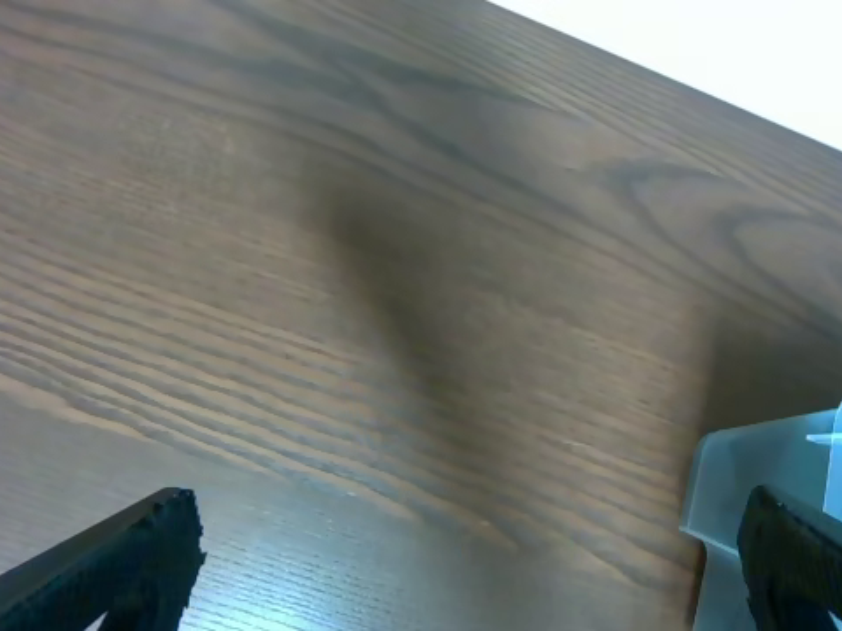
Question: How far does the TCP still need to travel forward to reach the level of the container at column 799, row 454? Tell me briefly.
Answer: 14.1cm in the pointing direction.

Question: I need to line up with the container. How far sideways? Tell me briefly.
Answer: Looks like 16.1cm right.

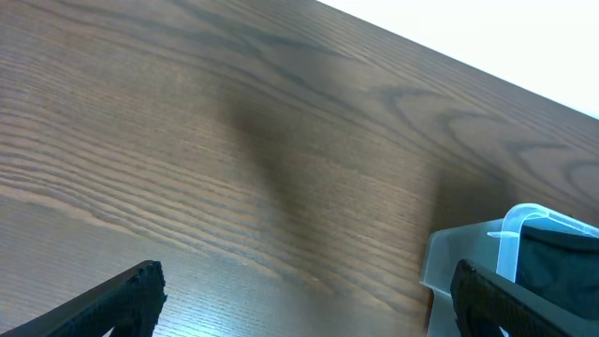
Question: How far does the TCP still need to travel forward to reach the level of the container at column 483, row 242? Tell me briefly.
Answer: 14.0cm in the pointing direction.

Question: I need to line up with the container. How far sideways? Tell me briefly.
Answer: Looks like 16.1cm right.

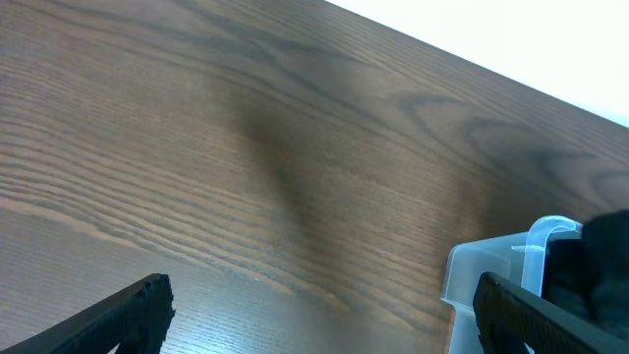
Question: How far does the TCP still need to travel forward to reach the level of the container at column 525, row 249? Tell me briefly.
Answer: 12.3cm in the pointing direction.

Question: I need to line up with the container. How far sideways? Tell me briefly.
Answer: Looks like 16.0cm right.

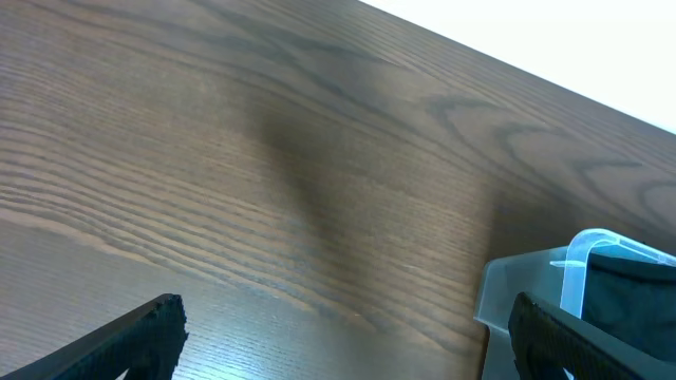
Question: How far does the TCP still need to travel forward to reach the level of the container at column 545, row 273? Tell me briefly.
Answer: 14.1cm in the pointing direction.

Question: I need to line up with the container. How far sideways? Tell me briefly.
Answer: Looks like 16.1cm right.

